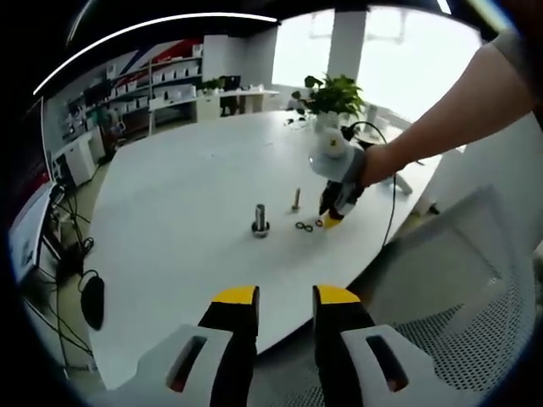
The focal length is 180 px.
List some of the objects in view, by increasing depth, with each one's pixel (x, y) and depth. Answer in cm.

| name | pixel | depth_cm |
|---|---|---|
| large metal bolt | [260, 226] | 33.9 |
| white desk | [182, 216] | 37.3 |
| green potted plant | [328, 97] | 84.1 |
| white desk | [154, 104] | 189.0 |
| white cabinet | [207, 108] | 252.6 |
| green potted plant | [212, 86] | 266.6 |
| computer monitor | [232, 82] | 311.0 |
| white cabinet | [271, 102] | 313.7 |

